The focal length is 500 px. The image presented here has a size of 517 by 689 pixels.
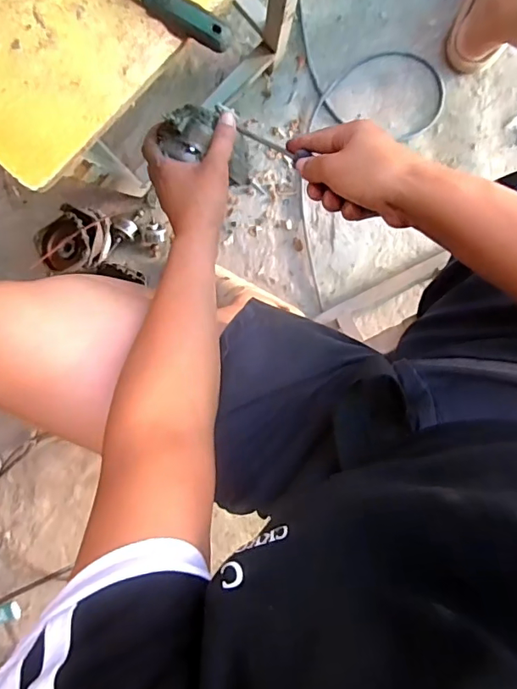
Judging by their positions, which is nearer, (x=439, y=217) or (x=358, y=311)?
(x=439, y=217)

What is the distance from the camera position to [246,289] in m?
0.736

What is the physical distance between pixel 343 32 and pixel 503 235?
59.4cm

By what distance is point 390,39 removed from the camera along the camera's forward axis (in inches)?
29.38

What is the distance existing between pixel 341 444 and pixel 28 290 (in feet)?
0.943

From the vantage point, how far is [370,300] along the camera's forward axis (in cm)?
80.5

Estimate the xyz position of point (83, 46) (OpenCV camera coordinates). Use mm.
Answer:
(-131, -223, 360)

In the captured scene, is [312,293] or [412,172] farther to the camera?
[312,293]

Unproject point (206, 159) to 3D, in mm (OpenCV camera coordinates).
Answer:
(-52, -183, 482)

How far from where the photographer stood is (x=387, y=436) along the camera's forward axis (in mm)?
362

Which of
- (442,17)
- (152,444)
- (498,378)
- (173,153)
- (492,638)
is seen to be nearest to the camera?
(492,638)

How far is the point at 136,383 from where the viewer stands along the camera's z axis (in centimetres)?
37.2

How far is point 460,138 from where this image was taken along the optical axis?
0.763m

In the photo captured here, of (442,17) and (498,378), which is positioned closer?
(498,378)

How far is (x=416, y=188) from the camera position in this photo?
1.125ft

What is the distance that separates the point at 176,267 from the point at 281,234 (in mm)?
403

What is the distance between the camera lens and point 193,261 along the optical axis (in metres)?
0.442

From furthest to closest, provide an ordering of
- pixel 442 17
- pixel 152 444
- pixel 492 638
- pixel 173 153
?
pixel 442 17 → pixel 173 153 → pixel 152 444 → pixel 492 638

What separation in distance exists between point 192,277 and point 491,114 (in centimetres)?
61.0

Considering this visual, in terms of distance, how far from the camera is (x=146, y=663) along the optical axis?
0.194 m

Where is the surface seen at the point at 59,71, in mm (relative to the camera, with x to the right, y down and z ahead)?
(-150, -206, 364)

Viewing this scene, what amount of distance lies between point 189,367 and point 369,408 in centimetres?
14.1

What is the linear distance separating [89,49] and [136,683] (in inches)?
15.46
